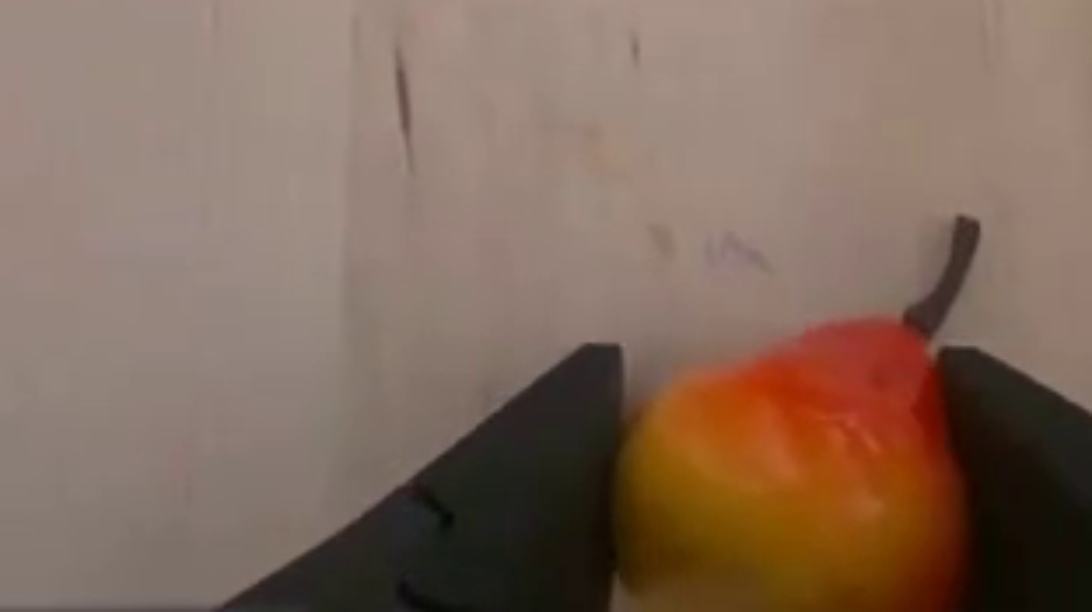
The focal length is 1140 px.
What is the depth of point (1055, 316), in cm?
11.9
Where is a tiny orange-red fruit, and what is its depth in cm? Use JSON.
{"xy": [799, 505], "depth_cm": 8.7}
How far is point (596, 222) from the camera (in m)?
0.117
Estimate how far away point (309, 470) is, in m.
0.111
